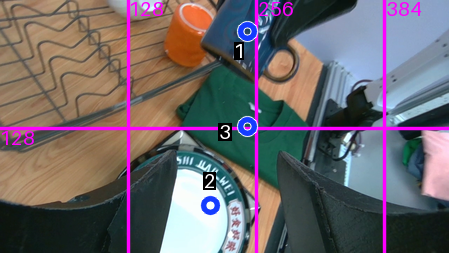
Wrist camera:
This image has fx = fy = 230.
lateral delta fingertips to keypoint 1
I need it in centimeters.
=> Right: 1.5 cm.
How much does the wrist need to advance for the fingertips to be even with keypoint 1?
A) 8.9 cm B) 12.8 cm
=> A
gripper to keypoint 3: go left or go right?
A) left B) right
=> B
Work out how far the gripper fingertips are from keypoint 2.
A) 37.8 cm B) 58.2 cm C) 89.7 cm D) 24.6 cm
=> D
